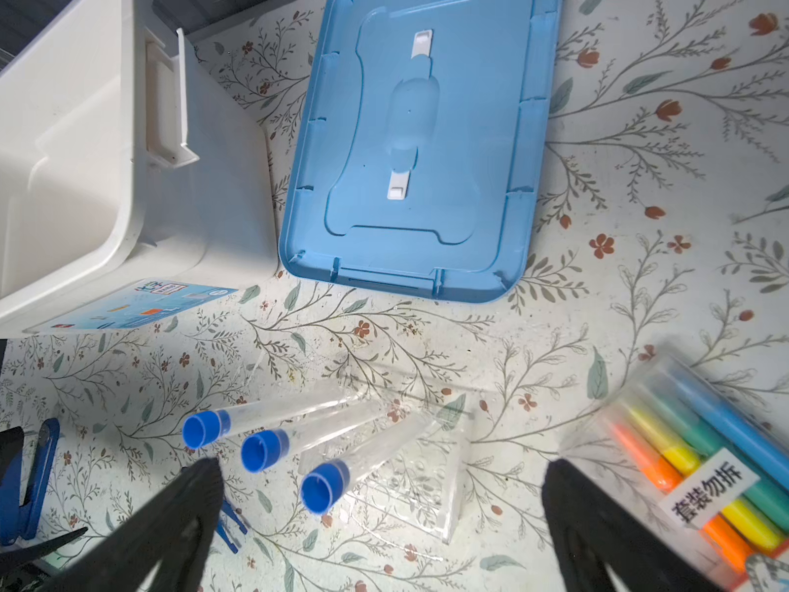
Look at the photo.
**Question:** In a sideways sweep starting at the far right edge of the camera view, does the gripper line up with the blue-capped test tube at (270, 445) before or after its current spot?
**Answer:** after

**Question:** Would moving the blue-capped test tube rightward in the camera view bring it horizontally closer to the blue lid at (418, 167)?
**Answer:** yes

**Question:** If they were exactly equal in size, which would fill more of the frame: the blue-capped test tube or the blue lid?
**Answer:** the blue-capped test tube

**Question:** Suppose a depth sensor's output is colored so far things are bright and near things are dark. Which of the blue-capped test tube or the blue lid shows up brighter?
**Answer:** the blue lid

